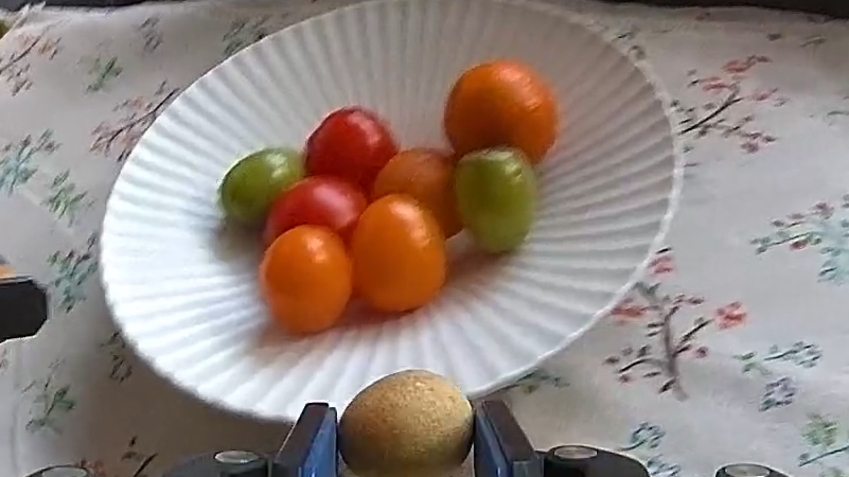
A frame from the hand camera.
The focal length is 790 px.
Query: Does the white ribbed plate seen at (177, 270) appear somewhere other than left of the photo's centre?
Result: No
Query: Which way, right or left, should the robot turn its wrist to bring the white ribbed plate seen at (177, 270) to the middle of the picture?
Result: Left
